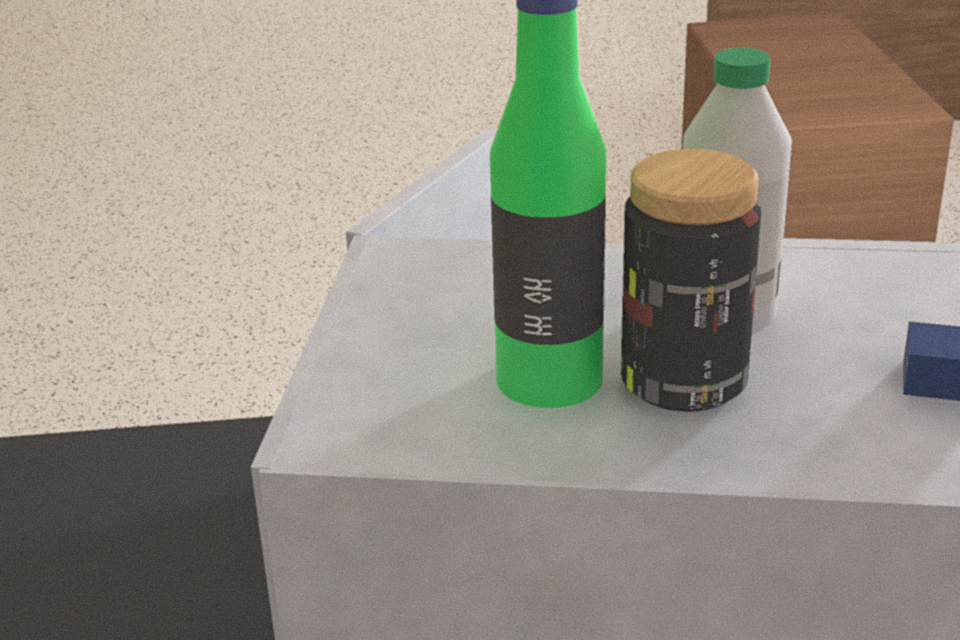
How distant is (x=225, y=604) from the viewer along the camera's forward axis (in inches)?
40.56

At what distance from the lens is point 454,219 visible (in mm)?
1053

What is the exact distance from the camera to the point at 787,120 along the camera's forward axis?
7.778ft

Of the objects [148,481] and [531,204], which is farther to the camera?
[148,481]

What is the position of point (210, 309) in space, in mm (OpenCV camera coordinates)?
(-601, -23, 3077)

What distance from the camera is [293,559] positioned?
73.3cm

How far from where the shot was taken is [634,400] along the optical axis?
0.75 m

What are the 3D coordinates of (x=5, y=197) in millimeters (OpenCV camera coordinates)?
(-1251, -323, 3636)

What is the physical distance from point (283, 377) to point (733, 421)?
215.7cm

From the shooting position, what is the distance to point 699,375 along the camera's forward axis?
72.3 cm

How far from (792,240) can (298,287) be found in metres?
2.33

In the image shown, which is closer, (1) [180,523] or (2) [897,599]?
(2) [897,599]

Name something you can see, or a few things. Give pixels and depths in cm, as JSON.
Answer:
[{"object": "jar", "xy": [689, 278], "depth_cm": 69.4}]

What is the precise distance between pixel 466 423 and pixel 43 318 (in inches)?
99.16

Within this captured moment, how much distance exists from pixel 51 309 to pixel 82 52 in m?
1.81

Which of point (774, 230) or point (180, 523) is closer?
point (774, 230)

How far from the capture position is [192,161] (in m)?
3.81

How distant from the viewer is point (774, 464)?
0.70 meters
